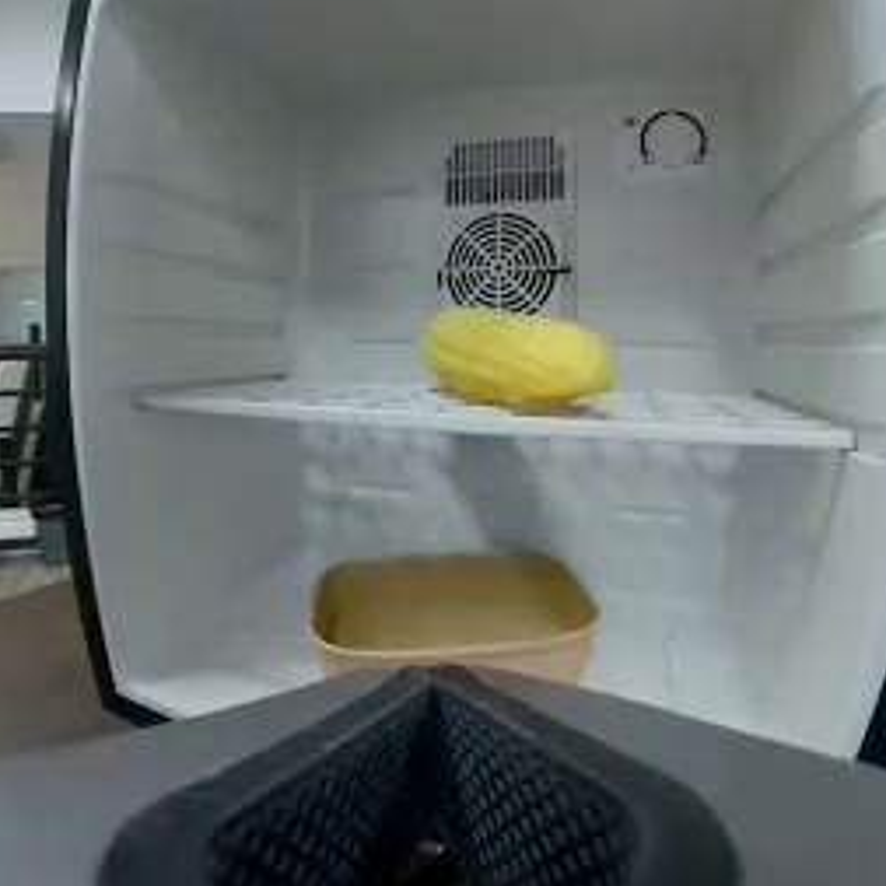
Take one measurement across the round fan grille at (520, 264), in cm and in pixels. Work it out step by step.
True span ≈ 9.3 cm
Edge pixels: (445, 256), (567, 269)
Span in the image = √((567 - 445)² + (269 - 256)²) = 123 px
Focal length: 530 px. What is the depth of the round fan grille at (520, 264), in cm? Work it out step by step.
Distance = focal length · true span / span in the image = 530 · 9.3 / 123 = 40.1 cm
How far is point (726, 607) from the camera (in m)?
0.33
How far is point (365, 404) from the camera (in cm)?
26.5
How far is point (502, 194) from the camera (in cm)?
38.6
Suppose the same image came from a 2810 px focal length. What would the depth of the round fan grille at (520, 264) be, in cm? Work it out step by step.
Distance = focal length · true span / span in the image = 2810 · 9.3 / 123 = 212.5 cm
